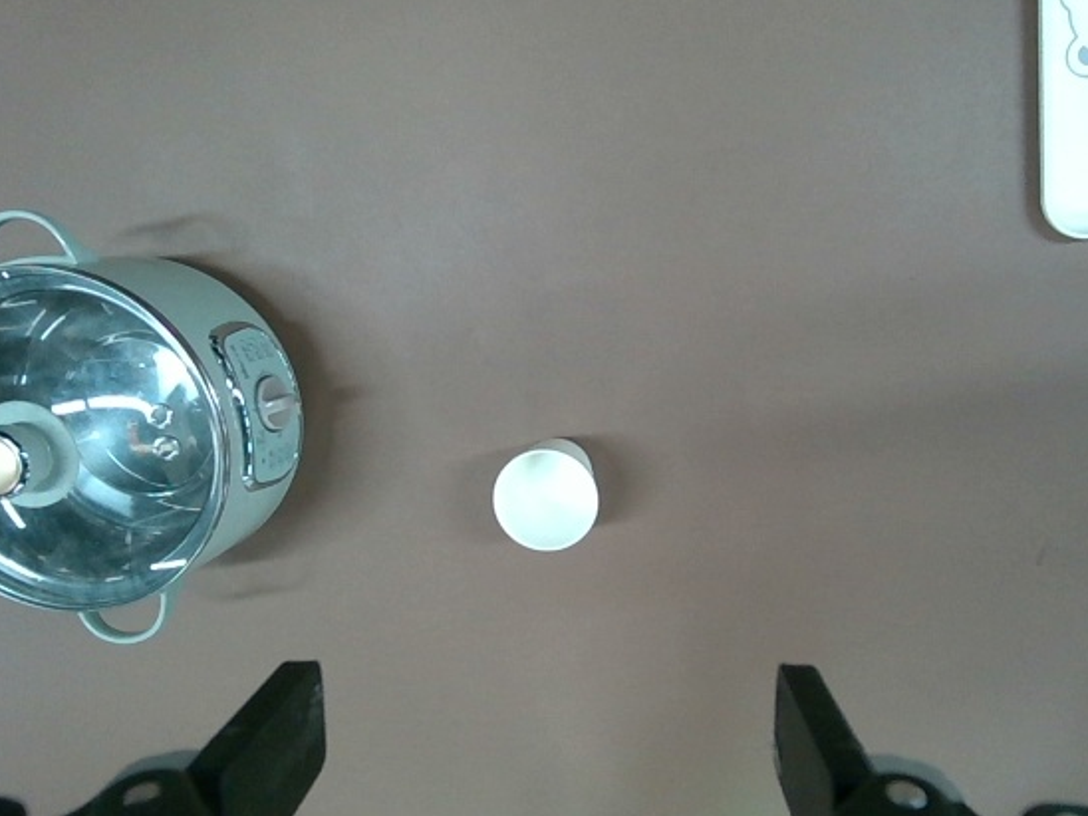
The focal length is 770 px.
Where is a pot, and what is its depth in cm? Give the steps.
Position in the image: (130, 427)
Opposite edges: (45, 606), (166, 261)
Size in pixels = sqrt((166 - 45)^2 + (606 - 261)^2) = 366 px
Physical size: about 25.8 cm
Depth = focal length * physical size / size in pixels = 770 * 25.8 / 366 = 54.3 cm
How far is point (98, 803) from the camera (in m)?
0.106
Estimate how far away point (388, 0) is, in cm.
57.9
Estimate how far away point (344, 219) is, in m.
0.612
